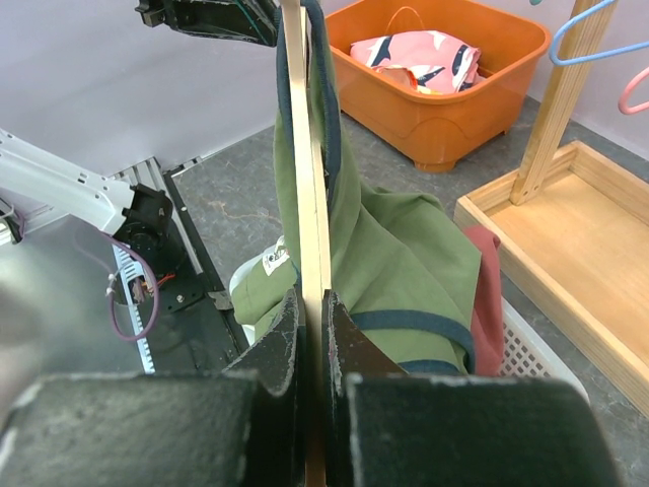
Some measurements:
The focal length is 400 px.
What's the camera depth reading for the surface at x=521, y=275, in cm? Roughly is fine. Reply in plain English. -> Around 53 centimetres.
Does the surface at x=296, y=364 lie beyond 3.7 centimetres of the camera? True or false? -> true
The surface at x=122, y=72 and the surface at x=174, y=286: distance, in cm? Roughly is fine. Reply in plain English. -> Just about 42 centimetres.
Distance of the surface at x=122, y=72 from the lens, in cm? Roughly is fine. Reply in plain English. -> Roughly 72 centimetres from the viewpoint.
